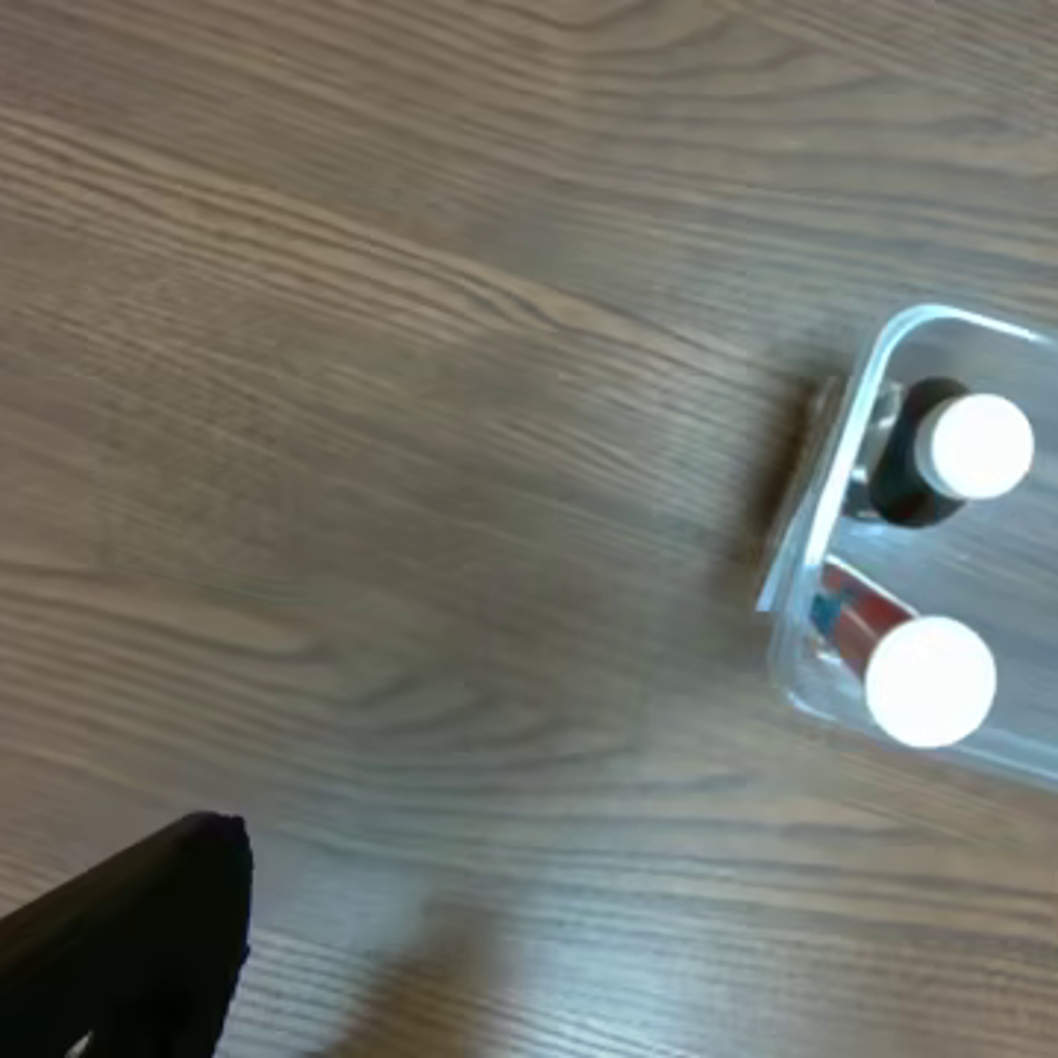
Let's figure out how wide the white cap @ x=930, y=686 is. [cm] 3.3 cm
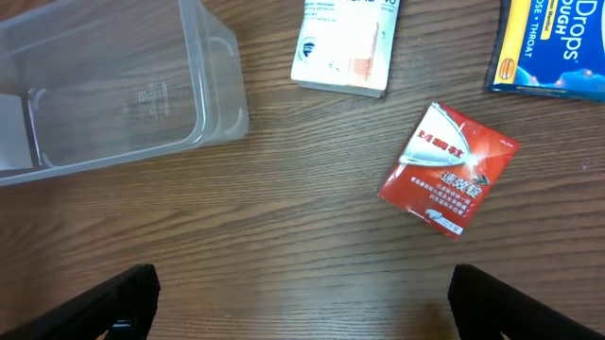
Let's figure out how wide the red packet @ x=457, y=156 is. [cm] 7.0 cm
